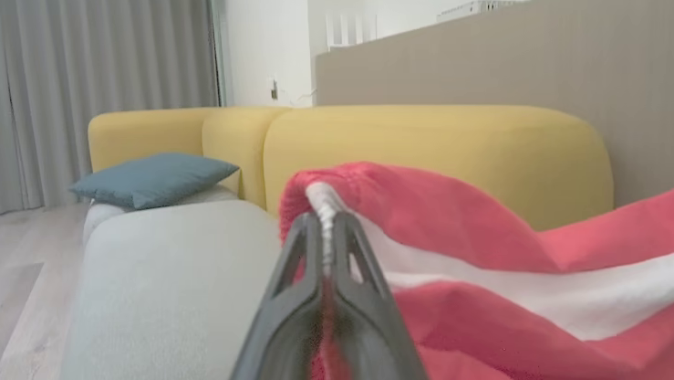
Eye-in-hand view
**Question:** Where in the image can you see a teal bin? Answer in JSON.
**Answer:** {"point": null}

**Question:** Estimate the distance between the camera and the point at column 174, row 206. (in feet) Answer in JSON.
**Answer:** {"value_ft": 5}

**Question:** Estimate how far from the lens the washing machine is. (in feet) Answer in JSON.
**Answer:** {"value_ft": null}

**Question:** Where in the image can you see a teal cushion? Answer in JSON.
**Answer:** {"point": [152, 177]}

**Question:** Which object, the point at column 36, row 229 or the point at column 654, row 320, has more distance to the camera? Answer in JSON.
**Answer:** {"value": "point at column 36, row 229"}

